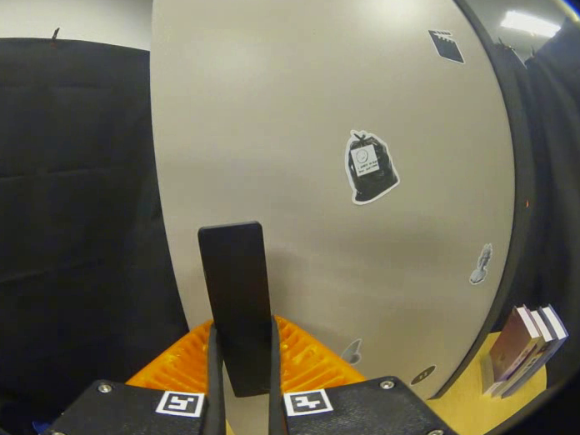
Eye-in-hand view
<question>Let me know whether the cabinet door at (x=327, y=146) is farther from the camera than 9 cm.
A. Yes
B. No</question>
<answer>A.</answer>
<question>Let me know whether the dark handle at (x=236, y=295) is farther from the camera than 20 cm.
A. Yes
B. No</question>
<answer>B.</answer>
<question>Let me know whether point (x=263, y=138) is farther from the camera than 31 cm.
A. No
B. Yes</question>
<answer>A.</answer>
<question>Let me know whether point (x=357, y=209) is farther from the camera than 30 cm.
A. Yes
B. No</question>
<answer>B.</answer>
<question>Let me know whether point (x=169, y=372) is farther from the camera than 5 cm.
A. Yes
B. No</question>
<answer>A.</answer>
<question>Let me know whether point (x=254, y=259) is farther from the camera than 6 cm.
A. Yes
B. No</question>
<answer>A.</answer>
